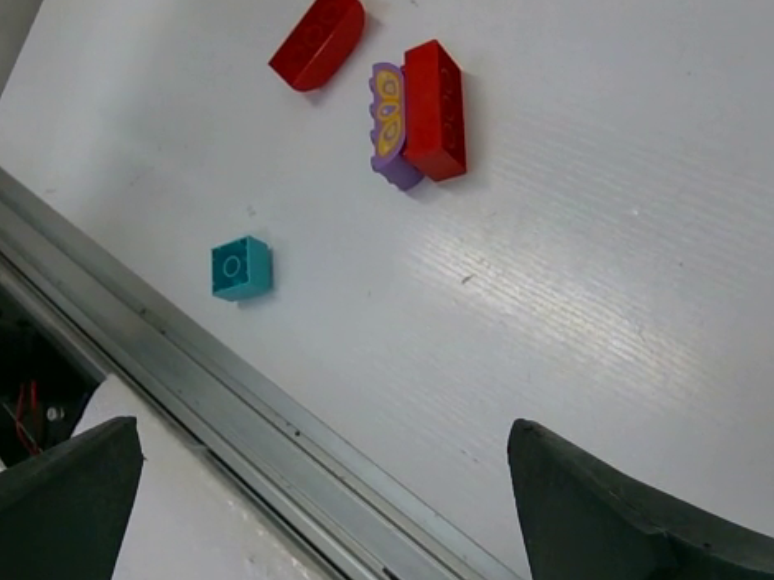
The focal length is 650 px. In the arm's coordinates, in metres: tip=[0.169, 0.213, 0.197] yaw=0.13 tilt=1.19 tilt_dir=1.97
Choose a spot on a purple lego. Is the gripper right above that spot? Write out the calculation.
Purple lego: pixel (389, 83)
Going straight down, the gripper lands at: (554, 469)
Error right in the image ≈ -0.061 m
Error up in the image ≈ 0.202 m
Image right, in the arm's axes = (cos(yaw), sin(yaw)) = (cos(0.13), sin(0.13)) = (0.992, 0.130)
Image up, in the arm's axes = (-sin(yaw), cos(yaw)) = (-0.130, 0.992)
Move = error right × image right + error up × image up = -0.061 × (0.992, 0.130) + 0.202 × (-0.130, 0.992) = (-0.087, 0.192) m
New position = tip + move = (0.169, 0.213) + (-0.087, 0.192) = (0.082, 0.405) m
Distance to move = √((-0.087)² + 0.192²) = 0.211 m
Lined up (within 0.02 m)? 0.211 ≥ 0.02, so no
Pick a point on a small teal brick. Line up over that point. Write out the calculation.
Small teal brick: pixel (242, 277)
Going straight down, the gripper lands at: (554, 469)
Error right in the image ≈ -0.176 m
Error up in the image ≈ 0.120 m
Image right, in the arm's axes = (cos(yaw), sin(yaw)) = (cos(0.13), sin(0.13)) = (0.992, 0.130)
Image up, in the arm's axes = (-sin(yaw), cos(yaw)) = (-0.130, 0.992)
Move = error right × image right + error up × image up = -0.176 × (0.992, 0.130) + 0.120 × (-0.130, 0.992) = (-0.190, 0.096) m
New position = tip + move = (0.169, 0.213) + (-0.190, 0.096) = (-0.021, 0.309) m
Distance to move = √((-0.190)² + 0.096²) = 0.213 m
Lined up to begin with (within 0.02 m)? 0.213 ≥ 0.02, so no
